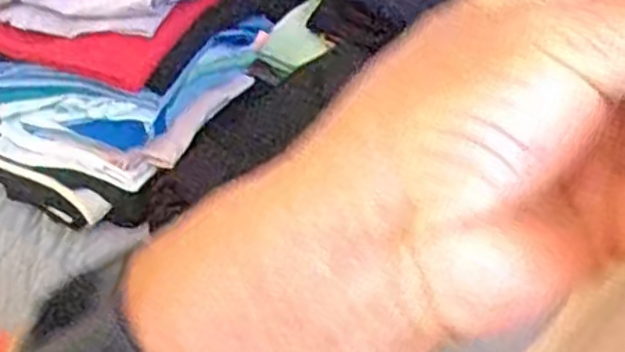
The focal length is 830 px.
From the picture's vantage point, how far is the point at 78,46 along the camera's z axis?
28.57 inches

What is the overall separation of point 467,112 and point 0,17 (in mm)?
685

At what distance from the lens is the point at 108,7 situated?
0.711m

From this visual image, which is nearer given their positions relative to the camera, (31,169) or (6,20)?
(6,20)

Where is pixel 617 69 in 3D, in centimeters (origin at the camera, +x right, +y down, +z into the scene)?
(6.4, -2.2, 17.8)

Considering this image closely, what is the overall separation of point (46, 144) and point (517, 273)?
695 mm

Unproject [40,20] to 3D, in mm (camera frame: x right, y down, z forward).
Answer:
(-245, -141, 736)

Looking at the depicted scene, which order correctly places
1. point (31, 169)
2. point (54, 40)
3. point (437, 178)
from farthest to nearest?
1. point (31, 169)
2. point (54, 40)
3. point (437, 178)

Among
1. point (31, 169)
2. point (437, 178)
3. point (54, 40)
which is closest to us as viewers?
point (437, 178)

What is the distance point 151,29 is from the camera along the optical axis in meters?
0.703

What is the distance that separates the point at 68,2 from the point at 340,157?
604mm

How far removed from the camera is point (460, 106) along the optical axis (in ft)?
0.557

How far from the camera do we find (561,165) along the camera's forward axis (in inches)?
7.02

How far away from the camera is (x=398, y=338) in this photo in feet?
0.592

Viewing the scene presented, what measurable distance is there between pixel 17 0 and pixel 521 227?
2.227 feet

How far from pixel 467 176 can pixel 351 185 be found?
0.078 feet

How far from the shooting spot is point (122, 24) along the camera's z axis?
2.335 feet

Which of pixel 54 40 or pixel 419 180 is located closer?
pixel 419 180

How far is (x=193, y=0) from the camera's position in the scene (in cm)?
70.4

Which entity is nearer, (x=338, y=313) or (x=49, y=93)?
(x=338, y=313)

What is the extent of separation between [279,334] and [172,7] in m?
0.552

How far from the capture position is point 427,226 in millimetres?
173

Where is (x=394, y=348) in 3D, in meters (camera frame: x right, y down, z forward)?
(0.018, 0.038, 0.182)
